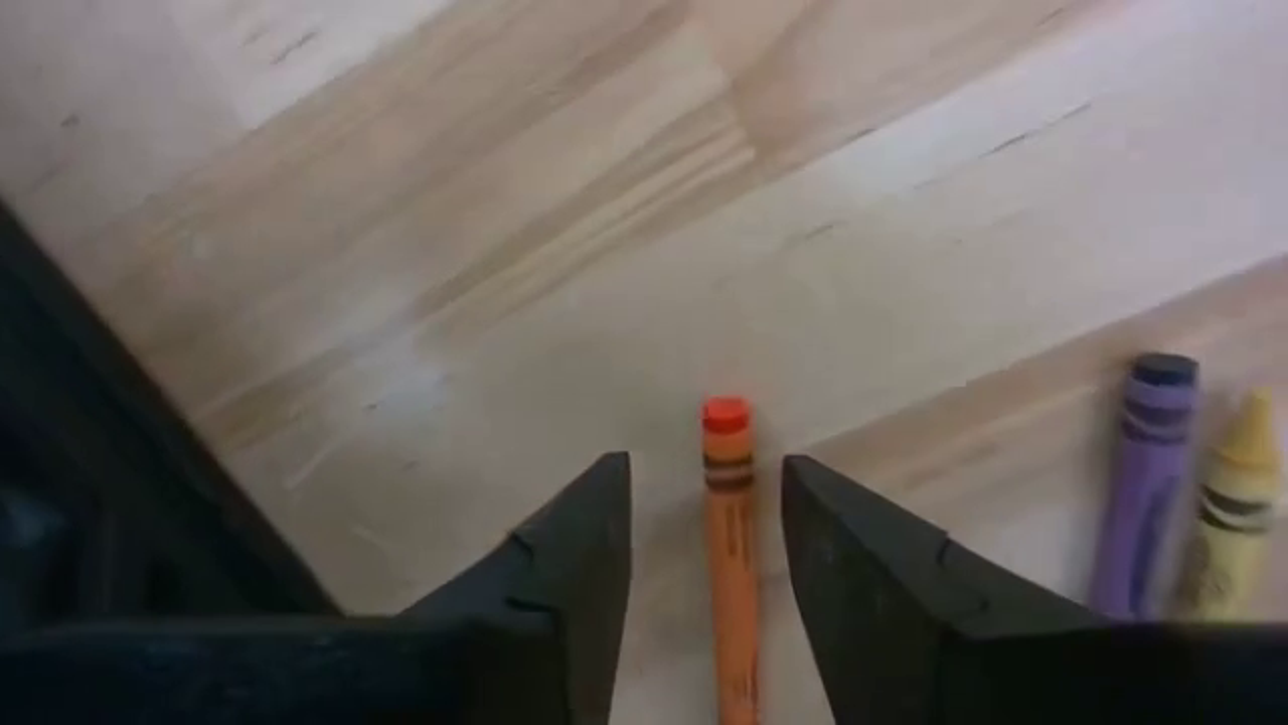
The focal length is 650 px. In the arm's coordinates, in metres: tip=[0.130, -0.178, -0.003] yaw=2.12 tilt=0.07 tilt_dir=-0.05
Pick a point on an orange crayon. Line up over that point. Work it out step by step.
Orange crayon: pixel (727, 548)
Spot straight below the gripper: (709, 479)
Offset right in the image: about 0.004 m
Offset up in the image: about -0.013 m
Image right, in the arm's axes = (cos(yaw), sin(yaw)) = (cos(2.12), sin(2.12)) = (-0.522, 0.853)
Image up, in the arm's axes = (-sin(yaw), cos(yaw)) = (-0.853, -0.522)
Move = offset right * image right + offset up * image up = 0.004 * (-0.522, 0.853) + (-0.013) * (-0.853, -0.522) = (0.009, 0.010) m
Target = tip + move = (0.130, -0.178) + (0.009, 0.010) = (0.139, -0.168) m
Distance to move = sqrt(0.009^2 + 0.010^2) = 0.013 m
Lined up to begin with (within 0.02 m)? 0.013 < 0.02, so yes
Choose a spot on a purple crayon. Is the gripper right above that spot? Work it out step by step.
Purple crayon: pixel (1144, 478)
Spot straight below the gripper: (709, 479)
Offset right in the image: about 0.069 m
Offset up in the image: about 0.004 m
Image right, in the arm's axes = (cos(yaw), sin(yaw)) = (cos(2.12), sin(2.12)) = (-0.522, 0.853)
Image up, in the arm's axes = (-sin(yaw), cos(yaw)) = (-0.853, -0.522)
Move = offset right * image right + offset up * image up = 0.069 * (-0.522, 0.853) + 0.004 * (-0.853, -0.522) = (-0.039, 0.057) m
Target = tip + move = (0.130, -0.178) + (-0.039, 0.057) = (0.091, -0.121) m
Distance to move = sqrt((-0.039)^2 + 0.057^2) = 0.069 m
Lined up (within 0.02 m)? 0.069 >= 0.02, so no
